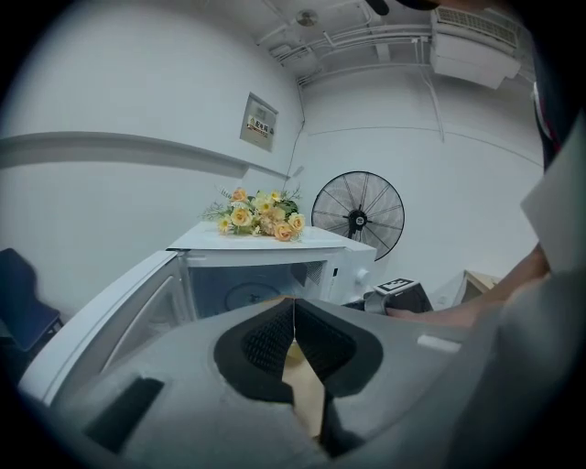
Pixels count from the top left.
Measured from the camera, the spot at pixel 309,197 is 1.812 metres away.
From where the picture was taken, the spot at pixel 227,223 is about 0.269 metres away.
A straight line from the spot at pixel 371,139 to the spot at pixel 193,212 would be 2.031 metres long.
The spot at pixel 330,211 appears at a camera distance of 1.142 metres.
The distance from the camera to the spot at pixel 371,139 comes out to 1.306 metres.
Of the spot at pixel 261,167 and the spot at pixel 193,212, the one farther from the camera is the spot at pixel 261,167.
